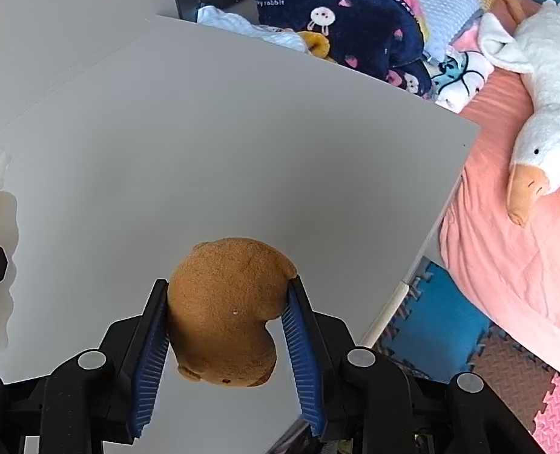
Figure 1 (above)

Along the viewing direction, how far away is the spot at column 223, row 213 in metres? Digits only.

0.268

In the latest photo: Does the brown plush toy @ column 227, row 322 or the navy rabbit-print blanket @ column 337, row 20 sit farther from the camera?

navy rabbit-print blanket

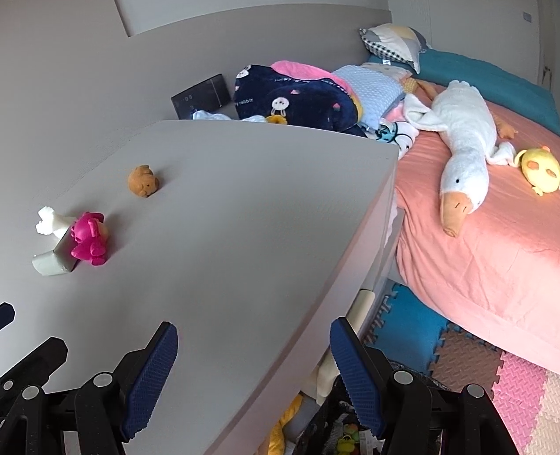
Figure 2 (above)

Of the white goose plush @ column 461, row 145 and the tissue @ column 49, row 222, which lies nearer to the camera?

tissue

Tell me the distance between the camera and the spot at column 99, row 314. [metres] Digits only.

0.191

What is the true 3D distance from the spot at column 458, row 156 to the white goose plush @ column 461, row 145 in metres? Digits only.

0.085

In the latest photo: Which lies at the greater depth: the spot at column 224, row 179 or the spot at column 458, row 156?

spot at column 458, row 156

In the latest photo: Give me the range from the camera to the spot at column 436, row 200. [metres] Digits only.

0.612

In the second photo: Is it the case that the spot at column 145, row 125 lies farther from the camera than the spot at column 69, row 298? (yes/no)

Yes

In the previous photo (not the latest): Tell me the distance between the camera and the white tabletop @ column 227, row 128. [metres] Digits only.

0.319

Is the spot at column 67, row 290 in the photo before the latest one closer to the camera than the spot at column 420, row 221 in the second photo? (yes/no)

Yes

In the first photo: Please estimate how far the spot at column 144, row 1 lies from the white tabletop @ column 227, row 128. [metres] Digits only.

0.328

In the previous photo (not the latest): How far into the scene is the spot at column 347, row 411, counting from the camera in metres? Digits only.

0.070

